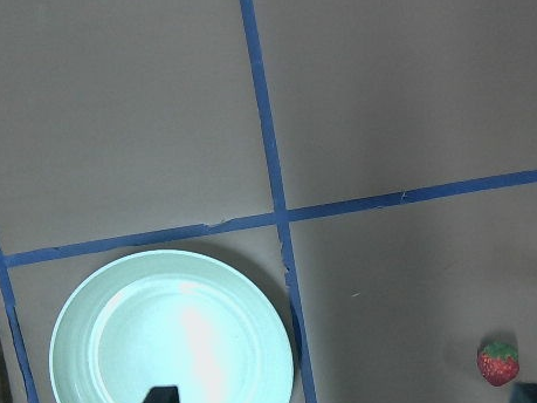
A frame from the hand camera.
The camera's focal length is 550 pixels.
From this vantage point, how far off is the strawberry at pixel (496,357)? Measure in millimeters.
That's 436 millimeters.
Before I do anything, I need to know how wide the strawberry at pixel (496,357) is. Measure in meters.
About 0.032 meters, judging by the image.
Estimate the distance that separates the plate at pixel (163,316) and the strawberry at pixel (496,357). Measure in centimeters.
Looks like 27.3 centimeters.
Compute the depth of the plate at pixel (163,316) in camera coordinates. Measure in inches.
I'd estimate 17.9 inches.
